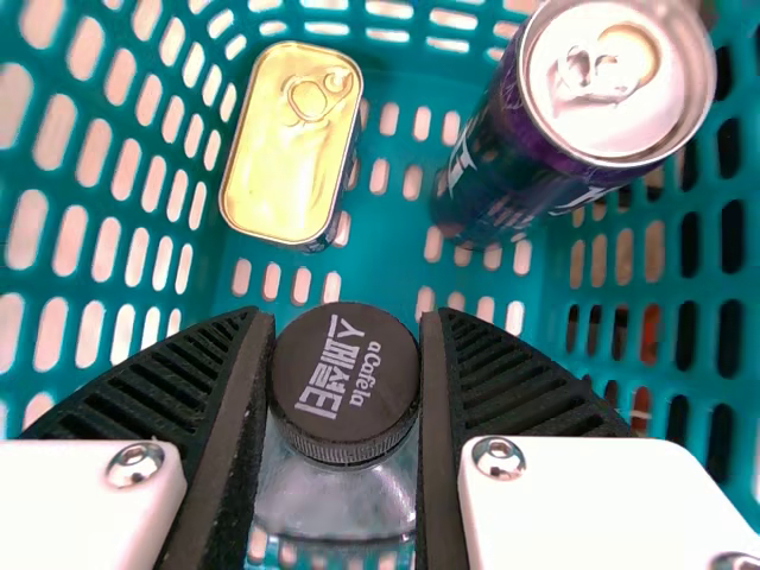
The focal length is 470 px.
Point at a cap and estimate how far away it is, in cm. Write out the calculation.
Pixel: (344, 391)
Edge pixels: (344, 303), (344, 464)
Size in pixels = 464 − 303 = 161 px
True size ≈ 3.9 cm
Depth = focal length × true size ÷ size in pixels = 470 × 3.9 ÷ 161 = 11.4 cm
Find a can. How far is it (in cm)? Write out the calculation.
Pixel: (289, 165)
Edge pixels: (271, 241), (319, 46)
Size in pixels = √((319 − 271)² + (241 − 46)²) = 201 px
True size ≈ 10.5 cm
Depth = focal length × true size ÷ size in pixels = 470 × 10.5 ÷ 201 = 24.6 cm
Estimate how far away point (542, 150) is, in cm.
13.1
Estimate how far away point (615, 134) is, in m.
0.128
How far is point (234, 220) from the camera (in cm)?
22.6
